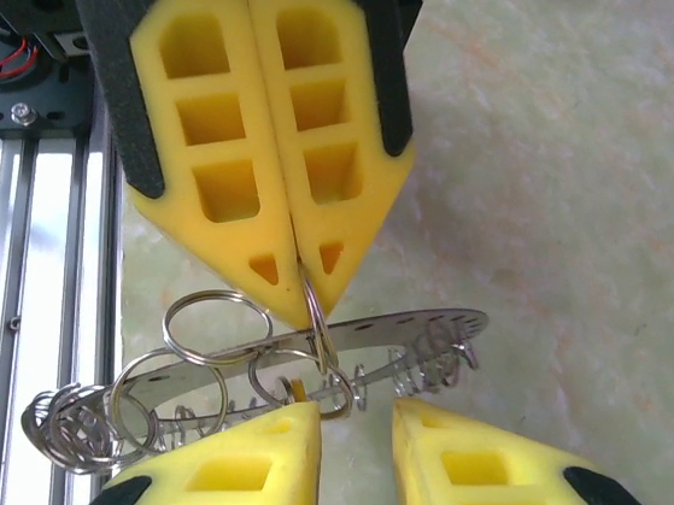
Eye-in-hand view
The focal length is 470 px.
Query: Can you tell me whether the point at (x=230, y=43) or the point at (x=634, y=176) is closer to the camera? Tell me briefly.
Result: The point at (x=230, y=43) is the nearer one.
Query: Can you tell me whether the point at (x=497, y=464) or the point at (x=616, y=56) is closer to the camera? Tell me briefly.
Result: The point at (x=497, y=464) is the nearer one.
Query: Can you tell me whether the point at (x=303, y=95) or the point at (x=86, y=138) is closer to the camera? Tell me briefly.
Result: The point at (x=303, y=95) is the nearer one.
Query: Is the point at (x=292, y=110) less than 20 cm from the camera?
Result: Yes.
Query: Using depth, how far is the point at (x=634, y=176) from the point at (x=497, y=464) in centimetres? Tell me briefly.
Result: Estimated: 37.9 cm.
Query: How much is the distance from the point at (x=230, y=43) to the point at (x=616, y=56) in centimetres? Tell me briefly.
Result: Roughly 46.6 cm.
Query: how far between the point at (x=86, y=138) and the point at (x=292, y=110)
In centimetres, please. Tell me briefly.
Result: 28.2 cm or so.
